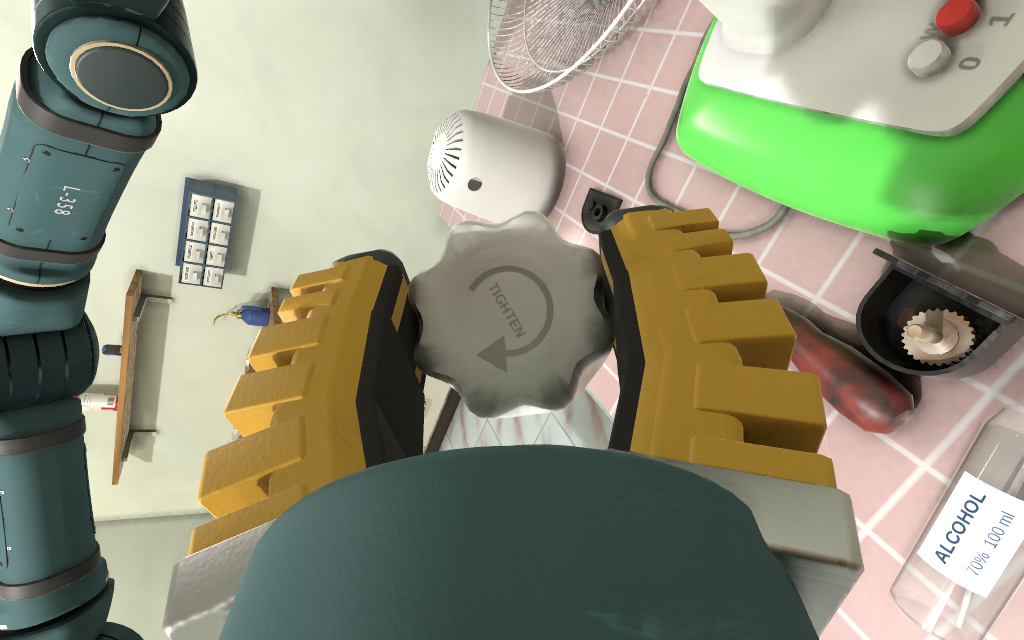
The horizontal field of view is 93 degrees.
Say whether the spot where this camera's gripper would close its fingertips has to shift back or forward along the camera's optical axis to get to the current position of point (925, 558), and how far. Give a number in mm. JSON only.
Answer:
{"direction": "forward", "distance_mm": 105}

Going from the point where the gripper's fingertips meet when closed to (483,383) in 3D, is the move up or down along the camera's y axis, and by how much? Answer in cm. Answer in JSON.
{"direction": "down", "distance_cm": 1.8}

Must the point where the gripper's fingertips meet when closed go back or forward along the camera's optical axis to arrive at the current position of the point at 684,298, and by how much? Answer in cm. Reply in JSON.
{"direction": "back", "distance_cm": 3.4}

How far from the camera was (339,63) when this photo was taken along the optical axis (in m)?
1.71

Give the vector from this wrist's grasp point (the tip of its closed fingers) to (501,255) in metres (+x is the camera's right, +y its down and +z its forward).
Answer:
(-0.002, -0.013, -0.002)

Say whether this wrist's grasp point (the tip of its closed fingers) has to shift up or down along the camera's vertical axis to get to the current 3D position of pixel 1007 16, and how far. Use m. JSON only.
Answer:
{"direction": "up", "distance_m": 0.130}

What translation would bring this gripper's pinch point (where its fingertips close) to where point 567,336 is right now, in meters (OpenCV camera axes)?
(0.014, 0.007, -0.006)

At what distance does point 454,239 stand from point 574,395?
48mm

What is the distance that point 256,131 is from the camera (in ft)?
5.63

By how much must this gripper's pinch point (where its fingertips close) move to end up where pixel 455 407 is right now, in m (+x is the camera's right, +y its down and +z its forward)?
(-0.256, 0.401, 2.097)

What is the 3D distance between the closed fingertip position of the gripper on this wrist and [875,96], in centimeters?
25.9

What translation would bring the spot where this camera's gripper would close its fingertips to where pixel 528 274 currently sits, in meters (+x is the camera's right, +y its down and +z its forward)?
(0.005, -0.008, -0.003)

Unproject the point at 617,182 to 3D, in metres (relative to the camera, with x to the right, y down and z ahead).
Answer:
(0.103, -0.135, 0.477)

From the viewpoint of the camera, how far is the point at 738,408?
65mm

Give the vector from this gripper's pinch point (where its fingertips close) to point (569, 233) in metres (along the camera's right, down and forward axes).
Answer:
(0.064, -0.091, 0.413)

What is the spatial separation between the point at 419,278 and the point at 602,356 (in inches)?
1.90

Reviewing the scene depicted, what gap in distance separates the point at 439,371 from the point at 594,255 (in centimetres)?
4.5

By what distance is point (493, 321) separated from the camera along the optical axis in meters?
0.12

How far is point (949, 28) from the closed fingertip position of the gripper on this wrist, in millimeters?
263

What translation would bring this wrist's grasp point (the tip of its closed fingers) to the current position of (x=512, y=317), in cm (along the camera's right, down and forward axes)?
(0.1, 0.2, -0.4)
